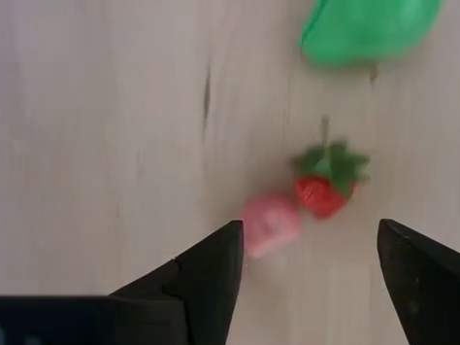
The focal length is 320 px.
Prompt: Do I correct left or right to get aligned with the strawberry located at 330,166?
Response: My answer: right.

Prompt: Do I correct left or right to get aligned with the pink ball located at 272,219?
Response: My answer: left.

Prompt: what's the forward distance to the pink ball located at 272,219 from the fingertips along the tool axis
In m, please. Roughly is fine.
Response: Roughly 0.04 m.

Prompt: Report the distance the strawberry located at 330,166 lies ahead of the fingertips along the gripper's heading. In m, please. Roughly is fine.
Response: Around 0.05 m forward.

